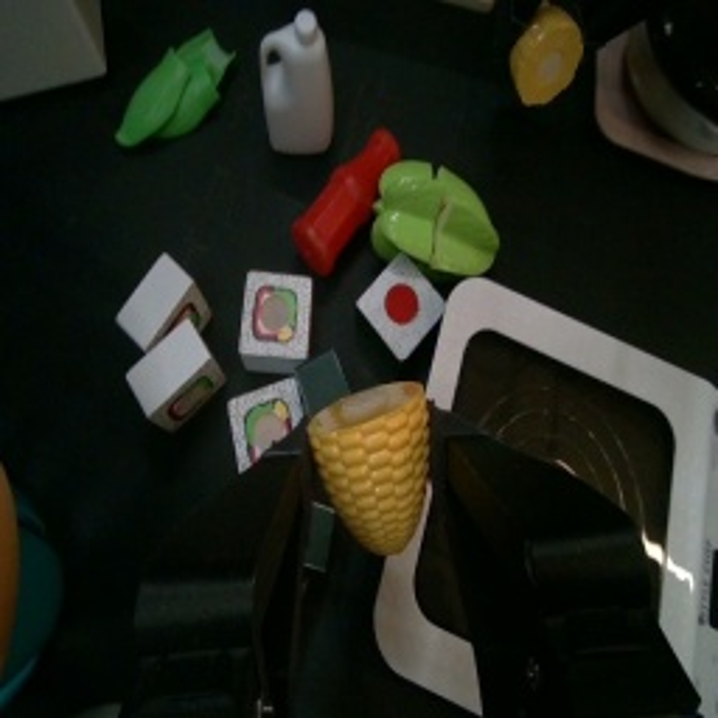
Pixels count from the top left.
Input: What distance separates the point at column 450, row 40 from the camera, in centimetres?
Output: 31.1cm.
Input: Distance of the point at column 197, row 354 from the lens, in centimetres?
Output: 21.5cm.
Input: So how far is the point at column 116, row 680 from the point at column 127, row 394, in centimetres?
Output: 10.9cm.
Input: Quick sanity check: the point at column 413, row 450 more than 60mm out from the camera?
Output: Yes.
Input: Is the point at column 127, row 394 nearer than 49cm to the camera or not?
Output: Yes.
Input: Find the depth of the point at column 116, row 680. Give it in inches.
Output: 8.4in.
